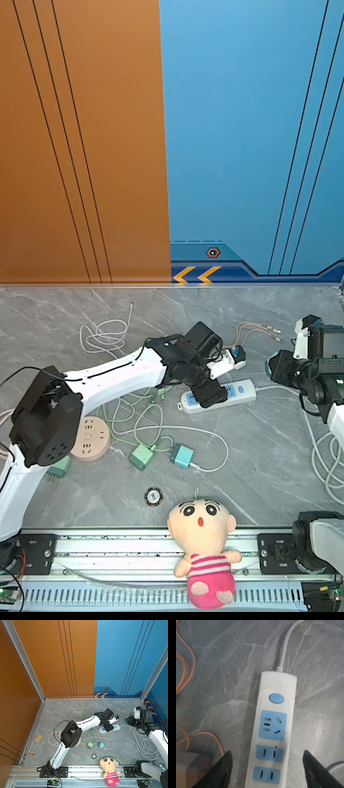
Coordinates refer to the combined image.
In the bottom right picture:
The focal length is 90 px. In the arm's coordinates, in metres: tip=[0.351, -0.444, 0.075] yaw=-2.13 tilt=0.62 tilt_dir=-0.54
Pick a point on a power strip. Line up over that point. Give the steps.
Power strip: at (273, 734)
Spot straight below the gripper: (268, 747)
Gap right in the picture ≈ 0.006 m
Gap up in the picture ≈ 0.015 m
Picture right, in the arm's axes = (cos(yaw), sin(yaw)) = (cos(-2.13), sin(-2.13)) = (-0.531, -0.848)
Picture up, in the arm's axes = (-sin(yaw), cos(yaw)) = (0.848, -0.531)
Move = gap right × picture right + gap up × picture up = 0.006 × (-0.531, -0.848) + 0.015 × (0.848, -0.531) = (0.010, -0.013) m
Goal = tip + move = (0.351, -0.444) + (0.010, -0.013) = (0.361, -0.457) m
Distance to move = √(0.010² + (-0.013)²) = 0.016 m
Lined up to begin with (within 0.02 m)? 0.016 < 0.02, so yes
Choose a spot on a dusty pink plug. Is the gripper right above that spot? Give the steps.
Dusty pink plug: at (180, 766)
Spot straight below the gripper: (268, 747)
Gap right in the picture ≈ -0.107 m
Gap up in the picture ≈ -0.019 m
Picture right, in the arm's axes = (cos(yaw), sin(yaw)) = (cos(-2.13), sin(-2.13)) = (-0.531, -0.848)
Picture up, in the arm's axes = (-sin(yaw), cos(yaw)) = (0.848, -0.531)
Move = gap right × picture right + gap up × picture up = -0.107 × (-0.531, -0.848) + (-0.019) × (0.848, -0.531) = (0.041, 0.101) m
Goal = tip + move = (0.351, -0.444) + (0.041, 0.101) = (0.392, -0.343) m
Distance to move = √(0.041² + 0.101²) = 0.109 m
Lined up (within 0.02 m)? 0.109 ≥ 0.02, so no
